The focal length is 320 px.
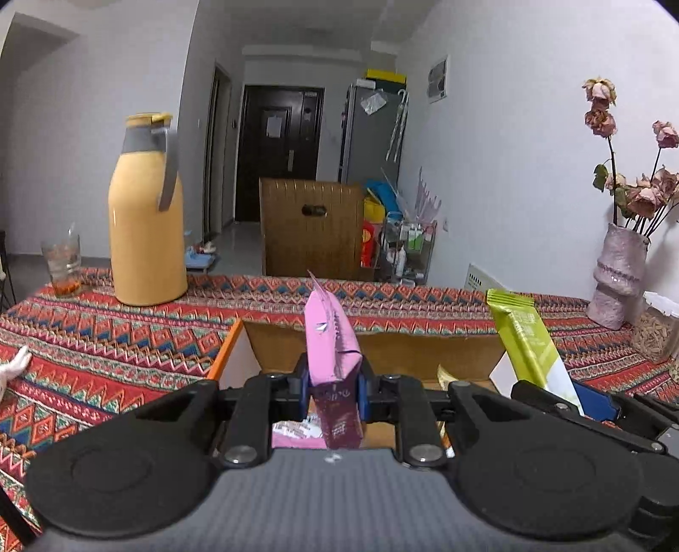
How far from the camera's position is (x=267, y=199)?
3.478ft

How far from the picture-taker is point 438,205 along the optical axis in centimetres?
201.1

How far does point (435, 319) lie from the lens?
20.96 inches

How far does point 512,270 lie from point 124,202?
1.337m

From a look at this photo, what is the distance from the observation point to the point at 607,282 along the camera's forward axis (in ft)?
1.743

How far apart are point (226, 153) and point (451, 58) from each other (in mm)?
3170

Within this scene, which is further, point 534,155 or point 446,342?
point 534,155

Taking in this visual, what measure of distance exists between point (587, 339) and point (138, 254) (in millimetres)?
842

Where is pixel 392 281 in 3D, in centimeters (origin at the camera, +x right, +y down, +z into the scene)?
(39.4, -1.5, 216.0)

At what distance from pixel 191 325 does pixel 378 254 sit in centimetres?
170.2

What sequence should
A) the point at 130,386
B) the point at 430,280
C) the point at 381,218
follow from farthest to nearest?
the point at 381,218 > the point at 430,280 > the point at 130,386

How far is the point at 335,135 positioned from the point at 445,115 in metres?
2.818

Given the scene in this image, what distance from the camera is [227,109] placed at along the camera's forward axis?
3443 millimetres

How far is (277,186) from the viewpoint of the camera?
1.074 metres

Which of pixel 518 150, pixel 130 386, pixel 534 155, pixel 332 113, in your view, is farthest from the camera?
pixel 332 113

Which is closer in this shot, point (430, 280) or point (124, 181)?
point (124, 181)

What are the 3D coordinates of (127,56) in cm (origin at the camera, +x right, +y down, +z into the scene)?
(-182.1, -200.2, 178.5)

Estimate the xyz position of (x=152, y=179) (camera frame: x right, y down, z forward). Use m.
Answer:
(-0.274, -0.157, 0.401)

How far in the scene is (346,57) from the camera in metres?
3.616

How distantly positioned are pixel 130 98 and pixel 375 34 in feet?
8.734

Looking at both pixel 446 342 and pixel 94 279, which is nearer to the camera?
pixel 446 342

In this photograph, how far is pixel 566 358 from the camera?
0.424 m

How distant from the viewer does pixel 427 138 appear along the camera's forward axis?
2187 millimetres
